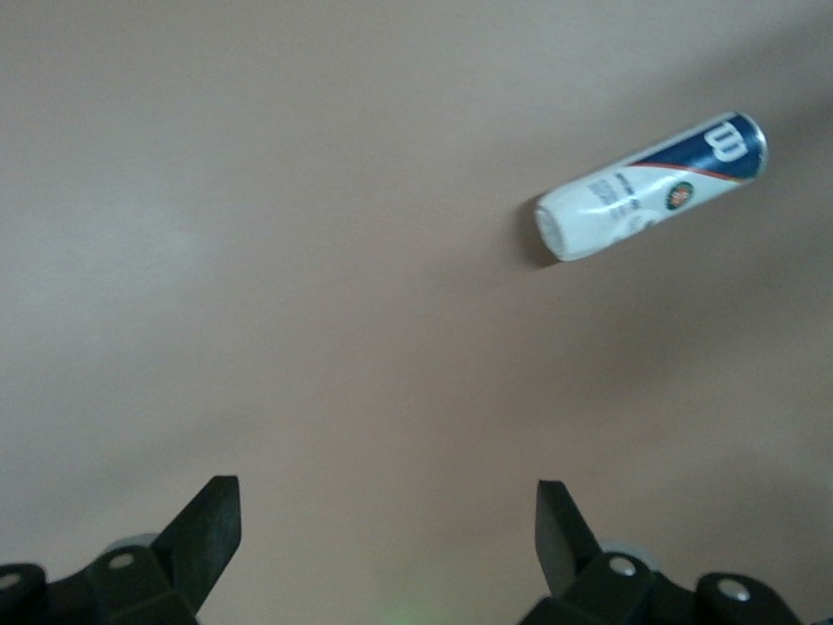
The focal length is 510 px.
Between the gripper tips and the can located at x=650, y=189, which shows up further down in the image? The gripper tips.
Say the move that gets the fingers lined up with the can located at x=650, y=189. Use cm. Right by 22.7 cm, then up by 15.6 cm.
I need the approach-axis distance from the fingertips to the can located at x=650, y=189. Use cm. 32.5 cm.
